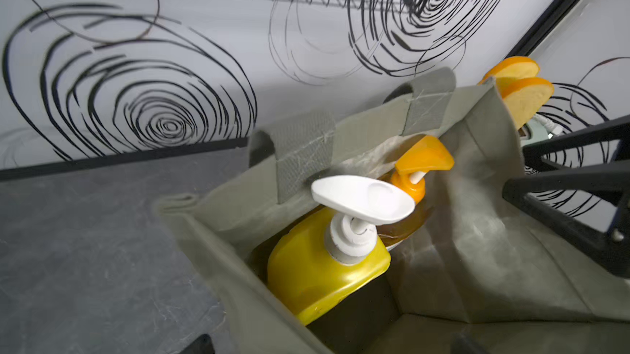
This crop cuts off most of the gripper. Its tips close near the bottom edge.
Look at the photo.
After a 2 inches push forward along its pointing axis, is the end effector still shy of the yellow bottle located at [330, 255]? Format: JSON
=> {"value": true}
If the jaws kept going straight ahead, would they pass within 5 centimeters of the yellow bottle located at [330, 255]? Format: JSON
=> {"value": true}
